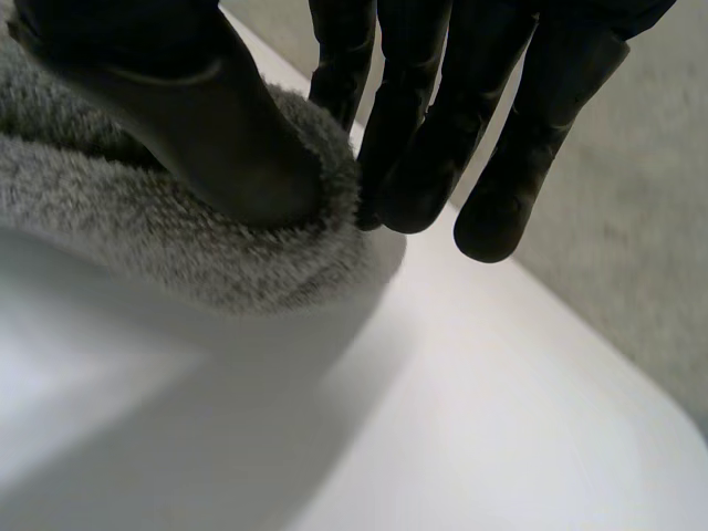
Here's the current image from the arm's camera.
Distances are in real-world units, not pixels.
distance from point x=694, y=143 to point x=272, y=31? From point x=694, y=143 to point x=272, y=31 it is 59.4 cm.
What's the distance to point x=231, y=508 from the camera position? Point x=231, y=508 lies at roughly 14.9 cm from the camera.
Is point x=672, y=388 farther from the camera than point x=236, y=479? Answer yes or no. yes
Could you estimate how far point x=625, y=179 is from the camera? The distance between the lens and point x=625, y=179 is 52.1 cm.
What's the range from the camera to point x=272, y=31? Point x=272, y=31 has a depth from the camera of 68.5 cm.
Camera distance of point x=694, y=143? The camera sees point x=694, y=143 at a depth of 48.3 cm.
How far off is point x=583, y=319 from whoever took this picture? The camera is separated from point x=583, y=319 by 57.8 cm.
